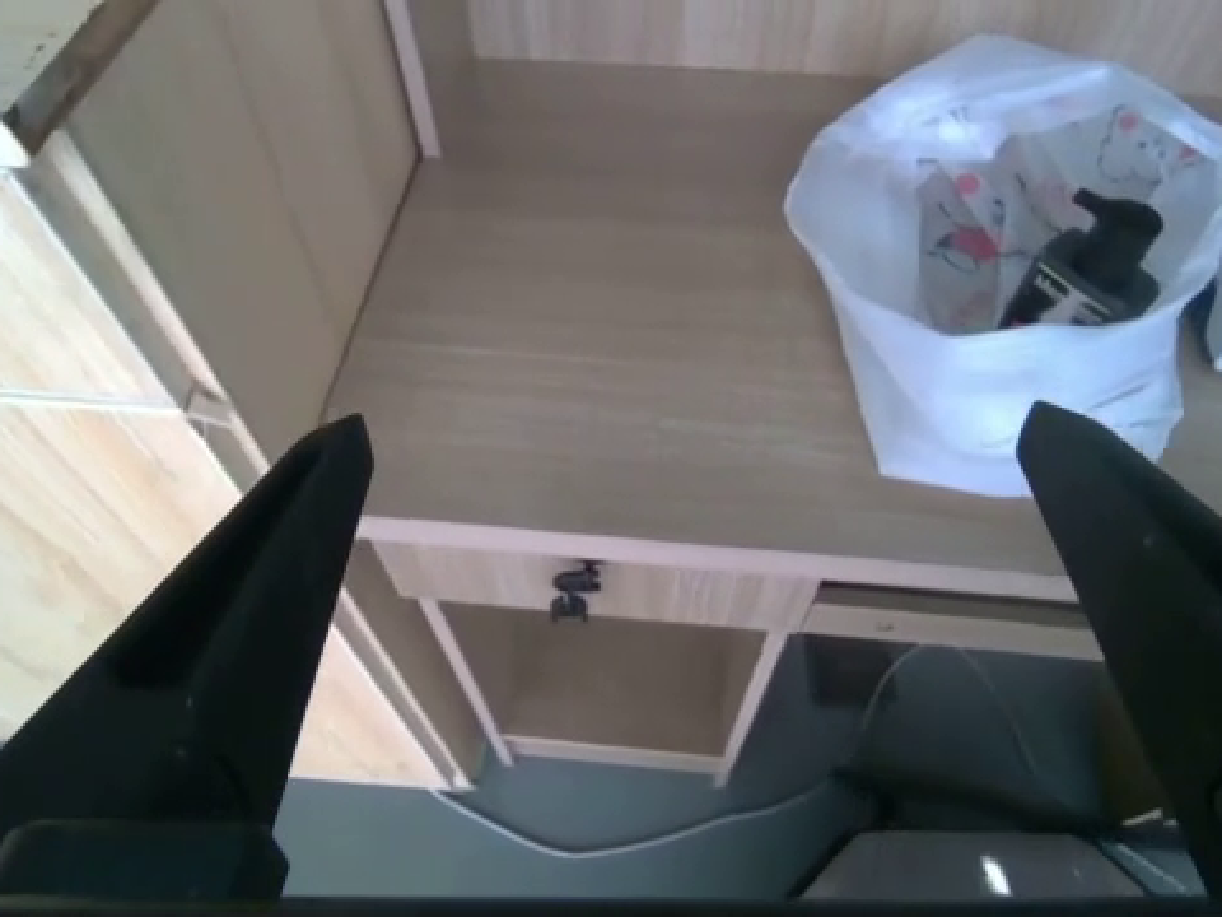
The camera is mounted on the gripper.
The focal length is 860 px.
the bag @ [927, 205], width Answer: 9.3 in.
